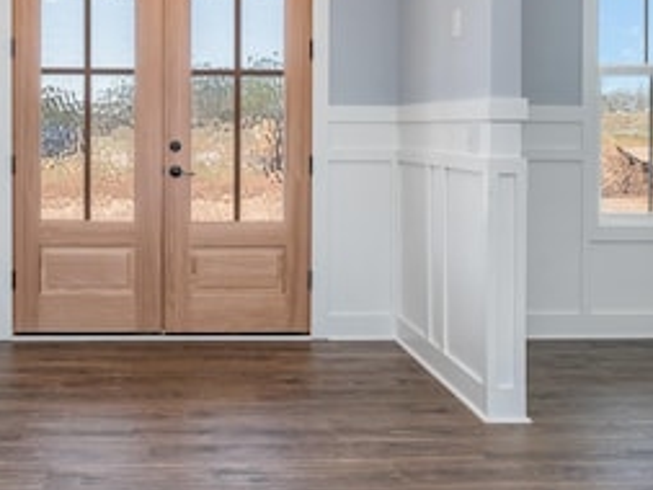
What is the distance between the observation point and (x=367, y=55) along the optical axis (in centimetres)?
524

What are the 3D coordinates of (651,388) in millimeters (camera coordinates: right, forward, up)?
(1345, 4545, -586)

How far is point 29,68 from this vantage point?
16.3ft

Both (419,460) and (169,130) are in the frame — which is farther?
(169,130)

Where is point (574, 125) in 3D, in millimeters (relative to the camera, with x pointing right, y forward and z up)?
(1276, 5432, 640)

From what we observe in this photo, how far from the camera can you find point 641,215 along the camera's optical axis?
565 centimetres

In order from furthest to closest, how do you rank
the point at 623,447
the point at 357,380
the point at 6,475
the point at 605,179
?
the point at 605,179 > the point at 357,380 > the point at 623,447 > the point at 6,475

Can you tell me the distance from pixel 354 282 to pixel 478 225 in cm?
136

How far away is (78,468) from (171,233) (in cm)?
210

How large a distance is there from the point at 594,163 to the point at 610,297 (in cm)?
71

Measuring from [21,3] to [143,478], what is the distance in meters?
2.81

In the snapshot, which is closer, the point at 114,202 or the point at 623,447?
the point at 623,447

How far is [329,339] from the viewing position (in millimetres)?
5314

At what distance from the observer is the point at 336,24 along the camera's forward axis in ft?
17.0

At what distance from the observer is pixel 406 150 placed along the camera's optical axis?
5.11m

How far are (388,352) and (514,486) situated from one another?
1.86 metres

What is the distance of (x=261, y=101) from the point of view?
17.0 feet

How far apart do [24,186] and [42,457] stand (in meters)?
2.08

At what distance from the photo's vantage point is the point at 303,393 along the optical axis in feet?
14.0

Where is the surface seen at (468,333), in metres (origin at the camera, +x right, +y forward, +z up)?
(0.56, 4.24, -0.35)

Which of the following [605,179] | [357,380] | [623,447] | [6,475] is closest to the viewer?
[6,475]

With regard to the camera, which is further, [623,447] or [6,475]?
[623,447]

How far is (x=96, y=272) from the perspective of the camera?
16.8 ft
